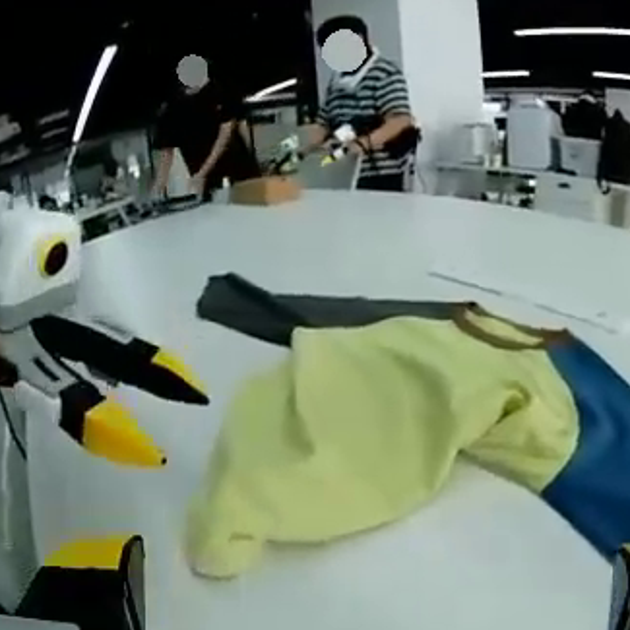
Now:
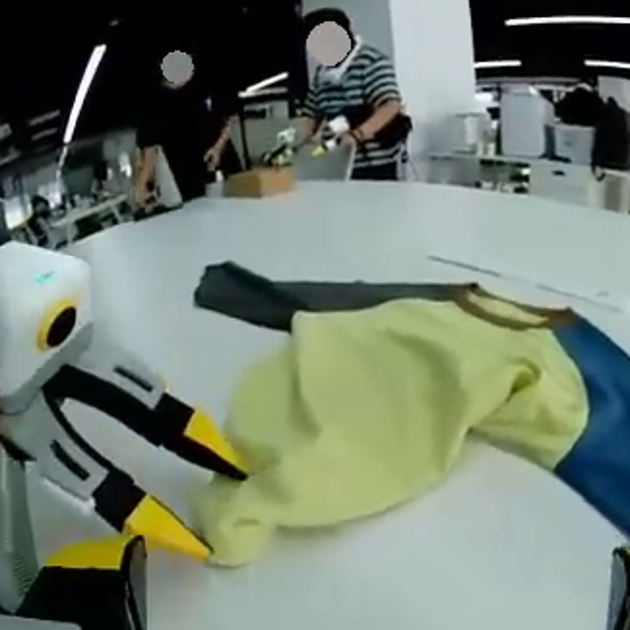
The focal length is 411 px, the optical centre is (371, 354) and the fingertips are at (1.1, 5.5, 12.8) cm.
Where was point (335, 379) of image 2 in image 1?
[331, 396]
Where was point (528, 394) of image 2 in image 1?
[518, 418]
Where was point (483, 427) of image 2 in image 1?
[473, 450]
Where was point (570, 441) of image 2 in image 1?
[559, 465]
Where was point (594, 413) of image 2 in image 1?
[584, 437]
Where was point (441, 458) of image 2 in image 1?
[430, 478]
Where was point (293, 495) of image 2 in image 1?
[285, 511]
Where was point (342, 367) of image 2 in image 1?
[338, 383]
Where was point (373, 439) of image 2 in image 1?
[365, 457]
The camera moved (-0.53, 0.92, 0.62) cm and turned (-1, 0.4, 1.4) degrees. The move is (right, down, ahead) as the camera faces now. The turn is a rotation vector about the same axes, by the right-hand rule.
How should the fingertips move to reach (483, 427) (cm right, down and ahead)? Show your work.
Same point in image 1: (473, 450)
Lens distortion: small
Corrected for the turn = (473, 450) rotated by (1, -0.4, -1.4) degrees = (472, 440)
Parallax in y = 440 - 427 = 13 px
Pixels from centre = 440 - 354 = 86 px
Depth = (focal length * move down - pixels from centre * move ahead) / parallax = (411 * 0.92 - 86 * 0.62) / 13 = (378.12 - 53.32) / 13 = 324.8 / 13 = 25.0 cm
Right of the camera ~ 7.1 cm
Down from the camera ~ 4.6 cm
Offset = (right, down, depth) - fingertips = (7.1, 4.6, 25.0) - (1.1, 5.5, 12.8) = (6.0, -0.9, 12.2) cm
Would closing now pinch that exact spot? no
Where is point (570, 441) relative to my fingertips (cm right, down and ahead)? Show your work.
Same point in image 1: (559, 465)
Lens distortion: too large to triangulate
Depth by eye ~ 23.7 cm
Right of the camera ~ 12.7 cm
Down from the camera ~ 5.5 cm
Offset = (right, down, depth) - fingertips = (12.7, 5.5, 23.7) - (1.1, 5.5, 12.8) = (11.6, 0.0, 10.9) cm
Would closing now pinch that exact spot? no
